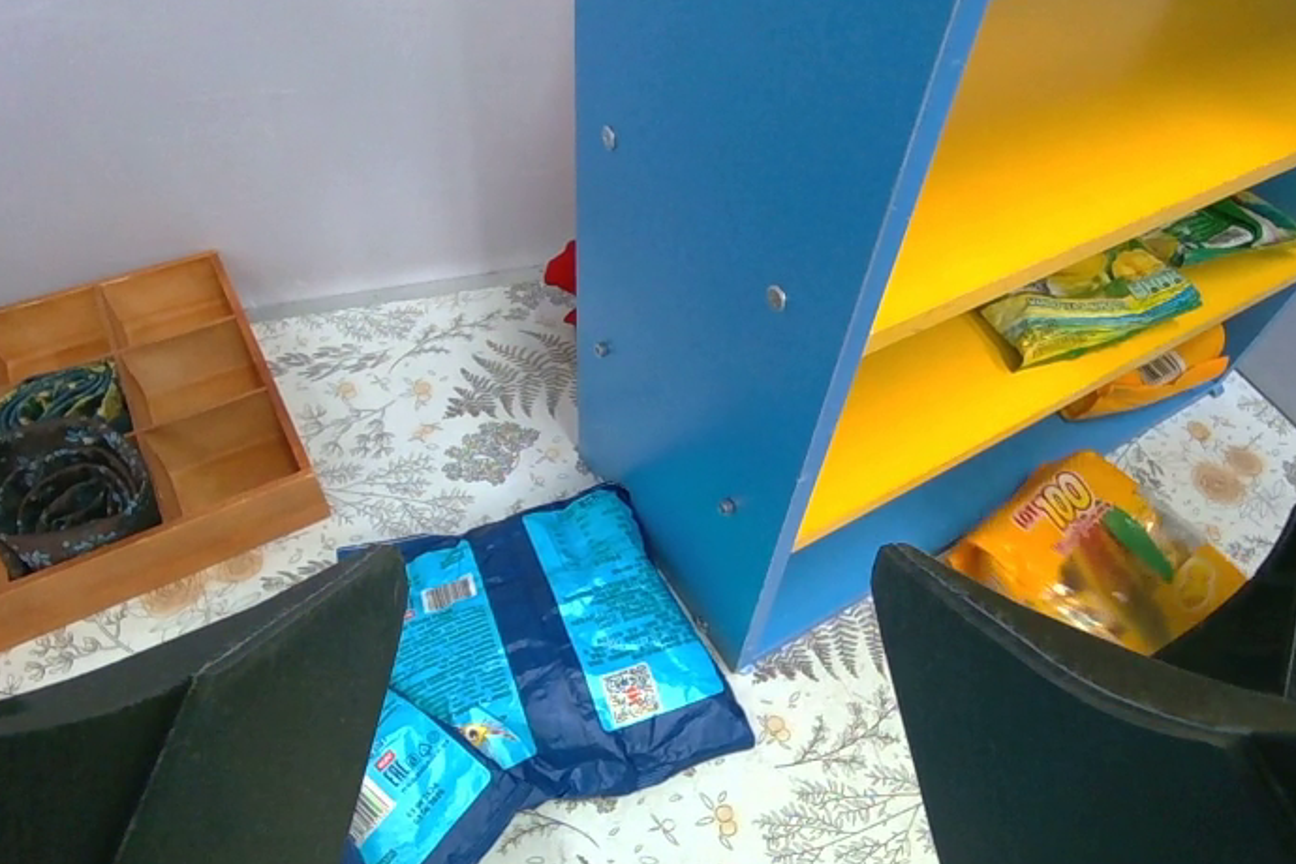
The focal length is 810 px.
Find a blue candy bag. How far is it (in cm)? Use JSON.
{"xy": [555, 658], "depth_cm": 44.6}
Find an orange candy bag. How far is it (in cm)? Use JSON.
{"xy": [1086, 553], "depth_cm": 50.1}
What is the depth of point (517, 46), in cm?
59.2
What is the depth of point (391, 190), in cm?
64.7
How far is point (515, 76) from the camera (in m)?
0.608
